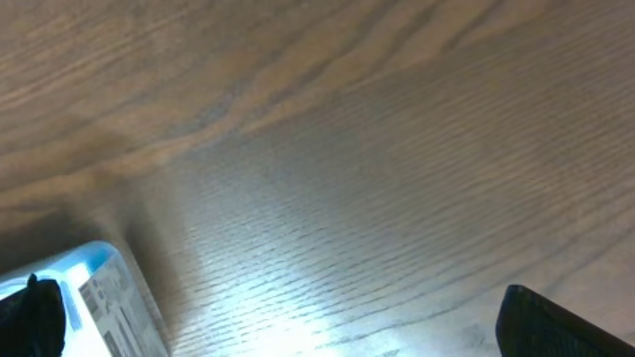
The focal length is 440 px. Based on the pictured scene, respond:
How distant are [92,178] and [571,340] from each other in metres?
0.300

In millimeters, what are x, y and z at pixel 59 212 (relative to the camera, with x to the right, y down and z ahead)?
(-187, 25, 304)

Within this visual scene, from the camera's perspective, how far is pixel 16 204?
0.303m

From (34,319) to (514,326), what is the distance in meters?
0.096

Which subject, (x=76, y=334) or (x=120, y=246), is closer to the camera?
(x=76, y=334)

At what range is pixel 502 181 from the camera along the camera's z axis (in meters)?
0.297

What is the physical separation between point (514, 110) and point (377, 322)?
0.169 metres

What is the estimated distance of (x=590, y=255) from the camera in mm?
307

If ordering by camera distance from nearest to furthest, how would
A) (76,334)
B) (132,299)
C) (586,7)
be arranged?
(76,334) → (586,7) → (132,299)

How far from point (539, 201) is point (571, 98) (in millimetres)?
68

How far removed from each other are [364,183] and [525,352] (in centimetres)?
21.0

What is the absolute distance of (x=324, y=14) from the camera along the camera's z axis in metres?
0.275

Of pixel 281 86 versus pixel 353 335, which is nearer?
pixel 281 86

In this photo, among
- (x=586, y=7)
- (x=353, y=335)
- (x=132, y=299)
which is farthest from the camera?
(x=353, y=335)

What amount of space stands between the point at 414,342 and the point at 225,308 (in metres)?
0.136

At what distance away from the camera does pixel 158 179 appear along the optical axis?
29.9 cm

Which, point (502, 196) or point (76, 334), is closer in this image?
point (76, 334)

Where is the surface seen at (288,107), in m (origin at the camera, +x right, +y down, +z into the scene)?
(-0.020, -0.047, 0.288)

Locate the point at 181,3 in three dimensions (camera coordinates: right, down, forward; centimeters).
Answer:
(-8.9, -11.4, 27.4)

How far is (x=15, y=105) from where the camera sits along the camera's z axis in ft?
0.945

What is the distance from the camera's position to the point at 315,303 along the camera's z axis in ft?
1.037

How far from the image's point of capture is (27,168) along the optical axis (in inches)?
11.71

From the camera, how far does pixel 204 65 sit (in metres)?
0.282
